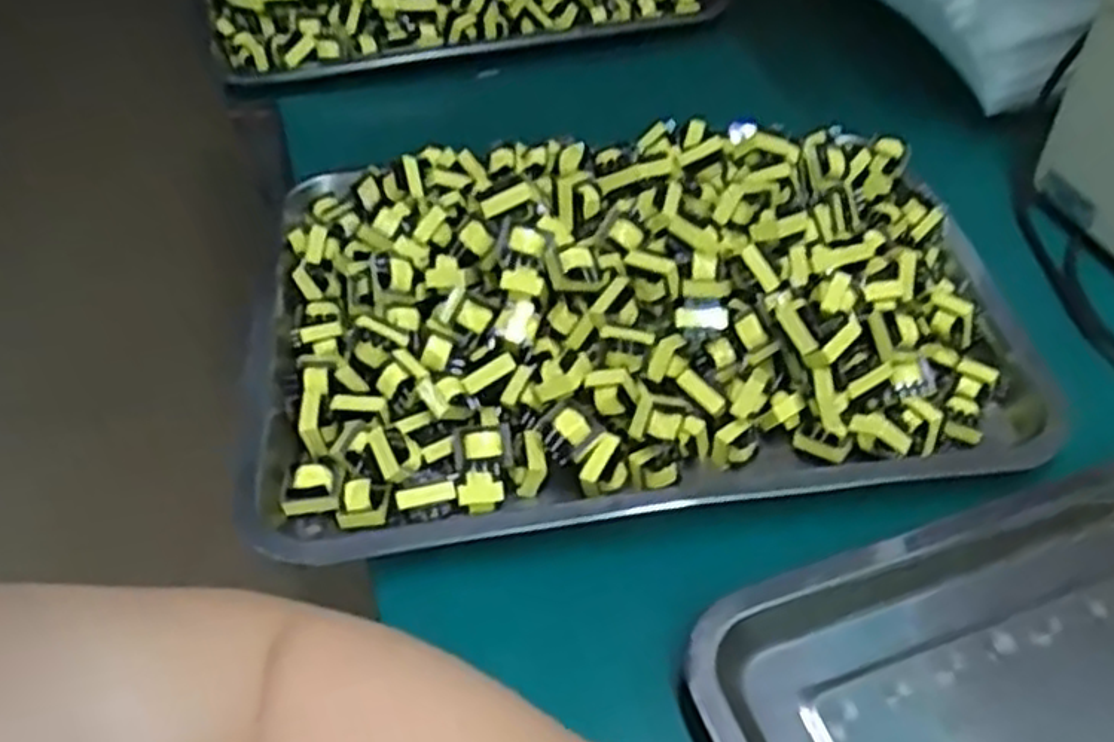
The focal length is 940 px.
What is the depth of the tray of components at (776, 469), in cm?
48.6
